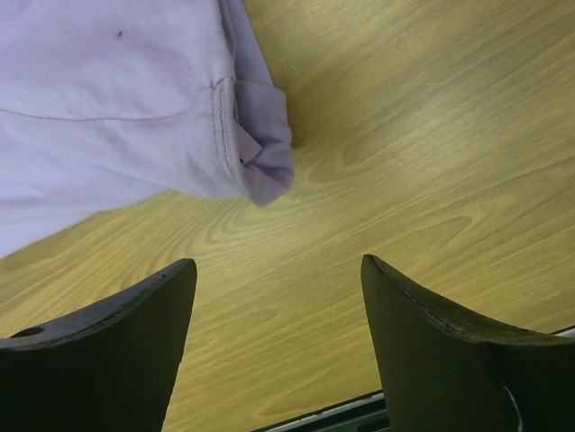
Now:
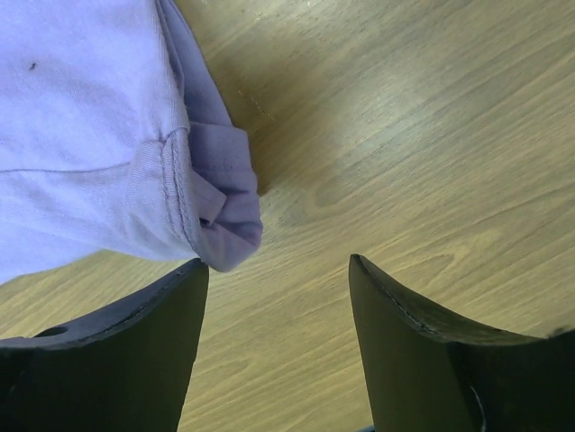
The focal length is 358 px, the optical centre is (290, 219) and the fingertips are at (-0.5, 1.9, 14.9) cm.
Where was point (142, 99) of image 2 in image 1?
[199, 56]
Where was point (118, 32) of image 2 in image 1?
[185, 4]
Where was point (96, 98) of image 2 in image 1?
[165, 59]
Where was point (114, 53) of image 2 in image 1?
[181, 21]
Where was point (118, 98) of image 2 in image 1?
[181, 58]
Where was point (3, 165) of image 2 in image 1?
[92, 114]
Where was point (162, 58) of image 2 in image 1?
[216, 20]
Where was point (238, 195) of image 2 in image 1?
[274, 143]
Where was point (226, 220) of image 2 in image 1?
[262, 163]
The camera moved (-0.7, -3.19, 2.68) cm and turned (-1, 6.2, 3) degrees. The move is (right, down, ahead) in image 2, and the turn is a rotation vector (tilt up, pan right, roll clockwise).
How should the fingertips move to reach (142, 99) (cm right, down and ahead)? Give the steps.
Same point in image 1: (199, 56)
Lens distortion: small
Corrected for the turn = (199, 56) rotated by (1, -6.2, -3) degrees = (146, 49)
Disparity in y = 49 − 99 = -50 px
Pixels from centre = 49 − 219 = -170 px
Depth = (focal length × move down − pixels from centre × move ahead) / disparity = (358 × (-3.19) − (-170) × 2.68) / (-50) = (-1142.02 − (-455.6)) / (-50) = -686.42 / (-50) = 13.7 cm
Right of the camera = (x − centre x) × depth / focal length = (142 − 290) × 13.7 / 358 = -5.7 cm
Down from the camera = (y − centre y) × depth / focal length = (99 − 219) × 13.7 / 358 = -4.6 cm
From the fingertips = (right, down, depth) − fingertips = (-5.7, -4.6, 13.7) − (-0.5, 1.9, 14.9) = (-5.2, -6.5, -1.2) cm
Is that point where the fingertips would close? no
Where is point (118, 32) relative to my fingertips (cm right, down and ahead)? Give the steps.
Same point in image 1: (185, 4)
Lens distortion: small
Corrected for the turn = (185, 4) rotated by (1, -6.2, -3) degrees = (128, -7)
Disparity in y = -7 − 32 = -39 px
Pixels from centre = -7 − 219 = -226 px
Depth = (focal length × move down − pixels from centre × move ahead) / disparity = (358 × (-3.19) − (-226) × 2.68) / (-39) = (-1142.02 − (-605.68)) / (-39) = -536.34 / (-39) = 13.8 cm
Right of the camera = (x − centre x) × depth / focal length = (118 − 290) × 13.8 / 358 = -6.6 cm
Down from the camera = (y − centre y) × depth / focal length = (32 − 219) × 13.8 / 358 = -7.2 cm
From the fingertips = (right, down, depth) − fingertips = (-6.6, -7.2, 13.8) − (-0.5, 1.9, 14.9) = (-6.1, -9.1, -1.1) cm
Is that point where the fingertips would close? no
